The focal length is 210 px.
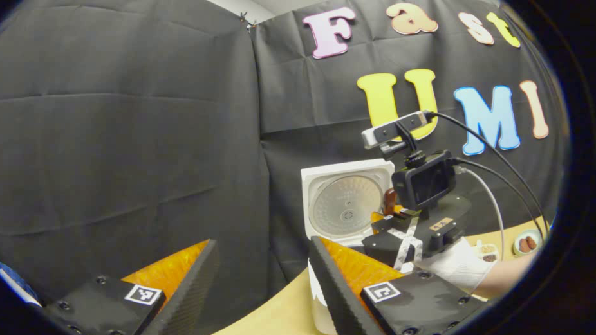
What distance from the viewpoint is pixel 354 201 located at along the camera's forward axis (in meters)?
0.567

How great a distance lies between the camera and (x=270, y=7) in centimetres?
227.6

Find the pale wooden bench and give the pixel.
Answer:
[267,332]

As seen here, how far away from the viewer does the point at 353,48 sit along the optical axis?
83.5 cm

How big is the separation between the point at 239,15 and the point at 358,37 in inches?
35.09

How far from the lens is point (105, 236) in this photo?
0.376 metres

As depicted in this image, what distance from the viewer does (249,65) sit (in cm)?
102.2

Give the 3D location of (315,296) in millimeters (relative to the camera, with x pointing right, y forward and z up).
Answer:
(54, 368, -322)

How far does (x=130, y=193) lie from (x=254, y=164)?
2.049 ft

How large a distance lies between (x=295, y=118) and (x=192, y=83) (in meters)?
0.531

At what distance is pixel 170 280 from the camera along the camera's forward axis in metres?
0.078

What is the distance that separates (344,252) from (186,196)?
695 mm

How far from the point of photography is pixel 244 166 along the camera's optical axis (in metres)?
0.950

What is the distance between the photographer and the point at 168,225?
585mm

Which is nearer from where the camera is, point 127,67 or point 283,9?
point 127,67

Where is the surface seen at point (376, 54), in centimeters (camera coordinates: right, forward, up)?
(40.1, 79.0, 58.4)

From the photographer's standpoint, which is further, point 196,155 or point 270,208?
point 270,208

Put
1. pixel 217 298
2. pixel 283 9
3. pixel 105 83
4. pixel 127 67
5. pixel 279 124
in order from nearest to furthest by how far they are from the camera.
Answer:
pixel 105 83, pixel 127 67, pixel 217 298, pixel 279 124, pixel 283 9
